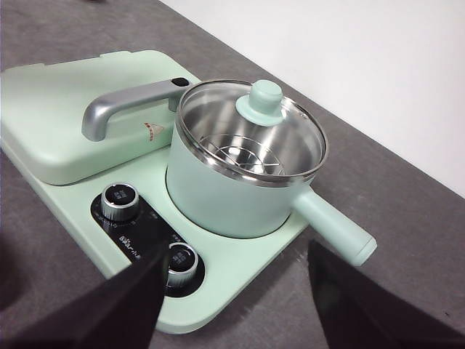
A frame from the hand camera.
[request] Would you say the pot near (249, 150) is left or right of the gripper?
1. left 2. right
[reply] 2.
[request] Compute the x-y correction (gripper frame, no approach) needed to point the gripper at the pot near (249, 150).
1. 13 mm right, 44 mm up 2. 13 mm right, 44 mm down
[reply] 2.
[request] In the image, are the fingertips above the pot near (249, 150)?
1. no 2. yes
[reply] 1.
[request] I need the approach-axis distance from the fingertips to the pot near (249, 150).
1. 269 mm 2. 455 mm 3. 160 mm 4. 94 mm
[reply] 1.
